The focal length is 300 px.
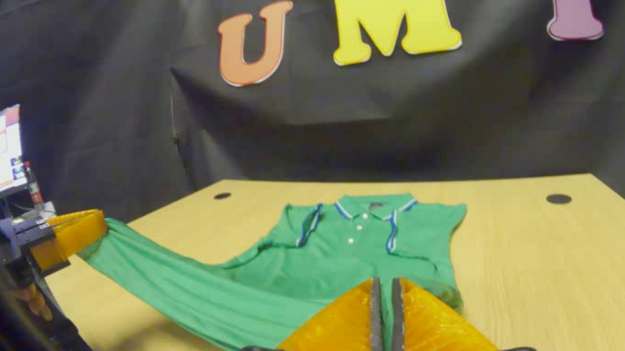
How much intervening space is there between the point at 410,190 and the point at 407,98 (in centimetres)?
25.8

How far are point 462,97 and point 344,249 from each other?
0.48 m

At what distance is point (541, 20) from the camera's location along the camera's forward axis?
401 mm

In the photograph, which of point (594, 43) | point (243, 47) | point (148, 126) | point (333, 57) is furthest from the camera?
point (148, 126)

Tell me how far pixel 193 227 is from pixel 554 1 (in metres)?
1.02

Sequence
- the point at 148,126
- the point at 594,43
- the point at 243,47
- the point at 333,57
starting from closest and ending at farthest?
the point at 594,43, the point at 333,57, the point at 243,47, the point at 148,126

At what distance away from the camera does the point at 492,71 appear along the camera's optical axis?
1.736ft

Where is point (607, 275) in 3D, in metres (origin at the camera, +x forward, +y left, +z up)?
(0.205, -0.355, -0.166)

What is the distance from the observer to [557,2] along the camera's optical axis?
1.165 feet

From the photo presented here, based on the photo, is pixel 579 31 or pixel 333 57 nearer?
pixel 579 31

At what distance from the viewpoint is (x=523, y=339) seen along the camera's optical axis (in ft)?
0.64

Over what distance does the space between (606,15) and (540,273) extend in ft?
2.17

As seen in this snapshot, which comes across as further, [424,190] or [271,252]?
[424,190]

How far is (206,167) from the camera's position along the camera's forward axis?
1.13 meters

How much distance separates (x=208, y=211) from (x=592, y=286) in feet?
2.65

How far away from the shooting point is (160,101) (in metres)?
1.00

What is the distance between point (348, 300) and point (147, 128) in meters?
1.11

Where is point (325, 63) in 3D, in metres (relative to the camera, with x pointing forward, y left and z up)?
(0.760, -0.022, 0.351)

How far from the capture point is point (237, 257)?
480mm

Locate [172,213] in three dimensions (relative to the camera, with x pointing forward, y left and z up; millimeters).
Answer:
(764, 409, -127)

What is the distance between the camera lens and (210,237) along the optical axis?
586mm

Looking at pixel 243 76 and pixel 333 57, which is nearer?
pixel 333 57

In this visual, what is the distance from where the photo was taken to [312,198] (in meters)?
0.73
